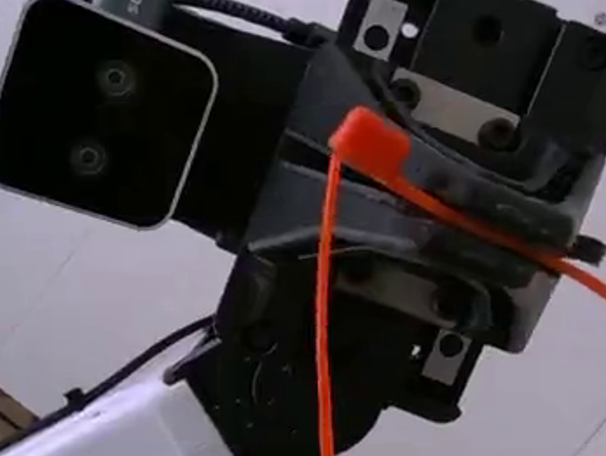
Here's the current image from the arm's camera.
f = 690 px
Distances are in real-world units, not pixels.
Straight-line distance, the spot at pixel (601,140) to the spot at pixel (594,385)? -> 0.704 m
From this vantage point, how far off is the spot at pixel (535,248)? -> 0.083 m
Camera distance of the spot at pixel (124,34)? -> 0.148 m
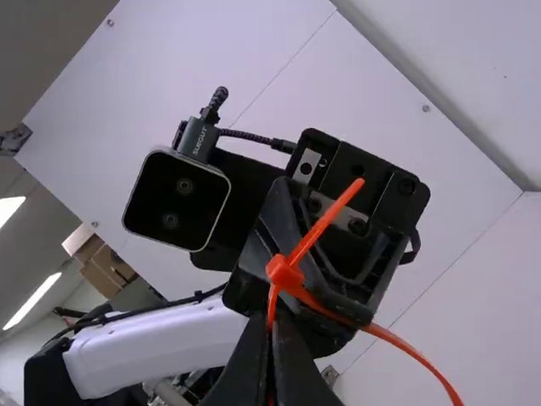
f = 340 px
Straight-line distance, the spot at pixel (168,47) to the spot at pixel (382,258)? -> 0.794 m
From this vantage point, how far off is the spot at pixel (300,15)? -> 0.755 m
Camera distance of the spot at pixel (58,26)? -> 1.355 m
